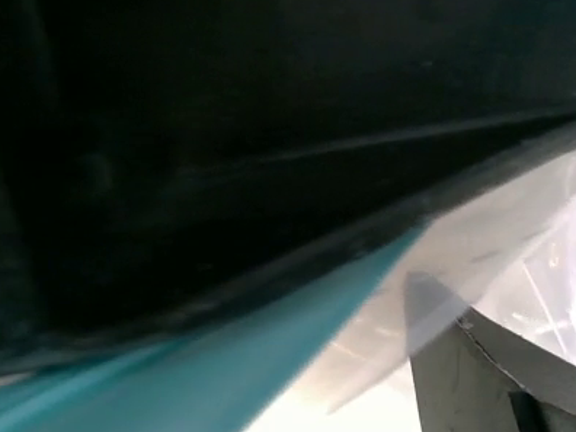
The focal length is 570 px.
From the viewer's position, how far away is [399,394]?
0.20m

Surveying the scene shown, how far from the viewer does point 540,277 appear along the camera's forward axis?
0.18 m

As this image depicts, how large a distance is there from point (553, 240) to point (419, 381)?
0.08 meters

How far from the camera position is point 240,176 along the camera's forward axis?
0.149 feet

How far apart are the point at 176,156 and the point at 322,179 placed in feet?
0.04

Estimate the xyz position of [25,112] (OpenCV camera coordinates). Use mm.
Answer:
(-18, -7, 39)

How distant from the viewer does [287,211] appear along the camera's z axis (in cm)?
4.6

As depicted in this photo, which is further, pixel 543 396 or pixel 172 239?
pixel 543 396

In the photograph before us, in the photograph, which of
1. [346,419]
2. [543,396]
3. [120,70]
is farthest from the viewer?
[346,419]

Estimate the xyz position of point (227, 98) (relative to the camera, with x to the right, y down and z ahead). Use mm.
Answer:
(-5, -9, 43)

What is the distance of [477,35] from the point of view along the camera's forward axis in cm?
4.9

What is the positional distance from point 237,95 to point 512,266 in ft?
0.54

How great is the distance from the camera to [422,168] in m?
0.05

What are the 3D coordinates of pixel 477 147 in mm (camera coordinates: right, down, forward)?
(18, -6, 52)

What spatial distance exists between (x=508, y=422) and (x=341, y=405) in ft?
0.45

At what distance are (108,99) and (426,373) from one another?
0.336 feet

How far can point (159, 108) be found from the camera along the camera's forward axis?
4.2 cm

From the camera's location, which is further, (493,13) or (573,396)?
(573,396)

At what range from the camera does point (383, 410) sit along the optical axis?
0.20 m

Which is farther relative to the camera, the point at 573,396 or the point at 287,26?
the point at 573,396

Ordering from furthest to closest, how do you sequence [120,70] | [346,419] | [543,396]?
[346,419] → [543,396] → [120,70]

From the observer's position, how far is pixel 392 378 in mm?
200

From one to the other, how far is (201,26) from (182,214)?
0.01 m
